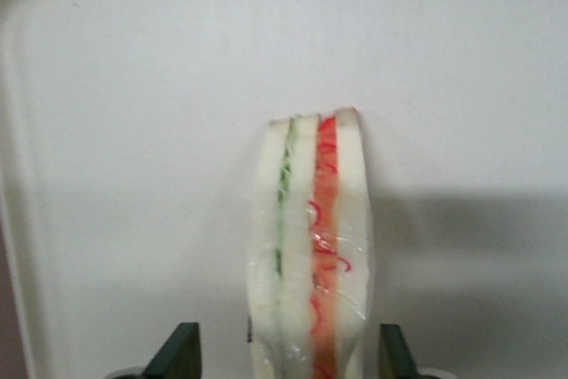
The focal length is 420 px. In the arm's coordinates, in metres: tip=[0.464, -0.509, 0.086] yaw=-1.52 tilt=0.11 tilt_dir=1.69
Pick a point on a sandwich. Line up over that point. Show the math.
Sandwich: pixel (311, 275)
Going straight down, the gripper lands at: (292, 338)
Gap right in the picture ≈ 0.007 m
Gap up in the picture ≈ 0.024 m
Picture right, in the arm's axes = (cos(yaw), sin(yaw)) = (cos(-1.52), sin(-1.52)) = (0.051, -0.999)
Picture up, in the arm's axes = (-sin(yaw), cos(yaw)) = (0.999, 0.051)
Move = gap right × picture right + gap up × picture up = 0.007 × (0.051, -0.999) + 0.024 × (0.999, 0.051) = (0.024, -0.006) m
New position = tip + move = (0.464, -0.509) + (0.024, -0.006) = (0.488, -0.515) m
Length of the move = √(0.024² + (-0.006)²) = 0.025 m
Lined up to begin with (within 0.02 m)? 0.025 ≥ 0.02, so no
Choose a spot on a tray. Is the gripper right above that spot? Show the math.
Tray: pixel (517, 101)
Going straight down, the gripper lands at: (292, 338)
Gap right in the picture ≈ 0.102 m
Gap up in the picture ≈ 0.092 m
Picture right, in the arm's axes = (cos(yaw), sin(yaw)) = (cos(-1.52), sin(-1.52)) = (0.051, -0.999)
Picture up, in the arm's axes = (-sin(yaw), cos(yaw)) = (0.999, 0.051)
Move = gap right × picture right + gap up × picture up = 0.102 × (0.051, -0.999) + 0.092 × (0.999, 0.051) = (0.097, -0.097) m
New position = tip + move = (0.464, -0.509) + (0.097, -0.097) = (0.561, -0.606) m
Length of the move = √(0.097² + (-0.097)²) = 0.137 m
Lined up (within 0.02 m)? 0.137 ≥ 0.02, so no
